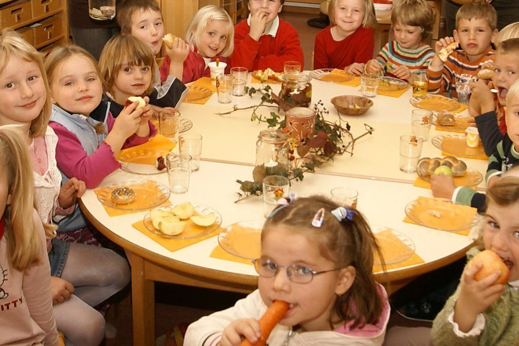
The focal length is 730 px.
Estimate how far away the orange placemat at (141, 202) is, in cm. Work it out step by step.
Edges: (100, 202), (169, 191)
True size ≈ 20.4 cm
Size in pixels = √((169 − 100)² + (202 − 191)²) = 70 px
Depth = focal length × true size / size in pixels = 730 × 20.4 / 70 = 212.7 cm
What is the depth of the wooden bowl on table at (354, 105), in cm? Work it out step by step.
Edges: (331, 102), (373, 102)
True size ≈ 16.9 cm
Size in pixels = 373 − 331 = 42 px
Depth = focal length × true size / size in pixels = 730 × 16.9 / 42 = 293.7 cm
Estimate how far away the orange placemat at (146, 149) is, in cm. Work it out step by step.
Edges: (121, 163), (172, 140)
True size ≈ 19.0 cm
Size in pixels = √((172 − 121)² + (163 − 140)²) = 56 px
Depth = focal length × true size / size in pixels = 730 × 19.0 / 56 = 247.7 cm
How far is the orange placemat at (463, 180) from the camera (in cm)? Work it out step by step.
Edges: (414, 180), (483, 179)
True size ≈ 21.9 cm
Size in pixels = √((483 − 414)² + (180 − 179)²) = 69 px
Depth = focal length × true size / size in pixels = 730 × 21.9 / 69 = 231.7 cm
